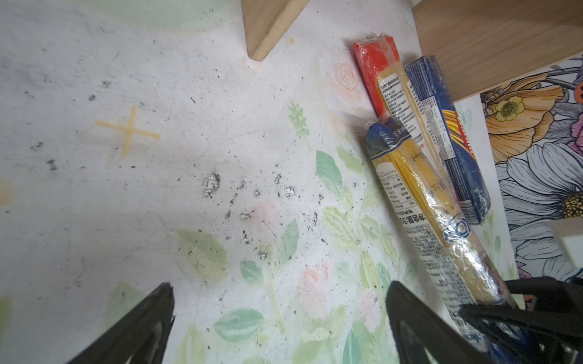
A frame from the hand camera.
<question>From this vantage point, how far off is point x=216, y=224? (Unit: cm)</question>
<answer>approximately 15.4 cm</answer>
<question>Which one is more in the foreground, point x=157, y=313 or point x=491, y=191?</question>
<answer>point x=157, y=313</answer>
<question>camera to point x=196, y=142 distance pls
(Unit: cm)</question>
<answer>approximately 15.3 cm</answer>
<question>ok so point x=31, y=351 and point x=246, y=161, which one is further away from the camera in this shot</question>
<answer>point x=246, y=161</answer>
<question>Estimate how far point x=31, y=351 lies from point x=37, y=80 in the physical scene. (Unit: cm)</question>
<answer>approximately 12.6 cm</answer>
